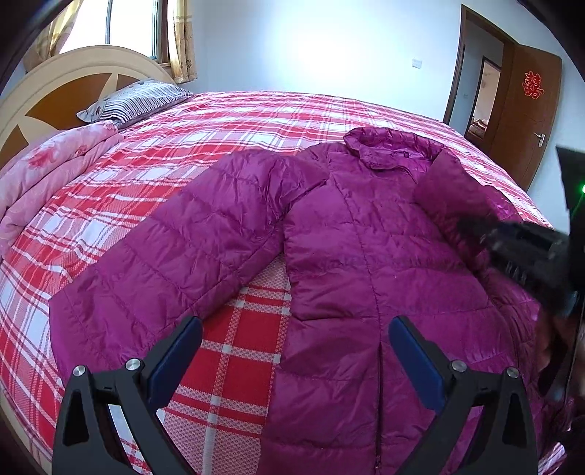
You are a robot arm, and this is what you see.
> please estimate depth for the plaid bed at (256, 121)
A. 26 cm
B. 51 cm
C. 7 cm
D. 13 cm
B
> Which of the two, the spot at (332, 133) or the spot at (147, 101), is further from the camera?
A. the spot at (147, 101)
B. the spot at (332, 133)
A
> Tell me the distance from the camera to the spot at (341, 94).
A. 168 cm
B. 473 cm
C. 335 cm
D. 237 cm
A
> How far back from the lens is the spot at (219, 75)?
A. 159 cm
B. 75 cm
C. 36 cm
A
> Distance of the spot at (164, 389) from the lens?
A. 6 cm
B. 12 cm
A
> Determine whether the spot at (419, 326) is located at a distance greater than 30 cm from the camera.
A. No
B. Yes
A
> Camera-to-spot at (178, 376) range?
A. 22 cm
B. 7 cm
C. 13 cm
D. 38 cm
B
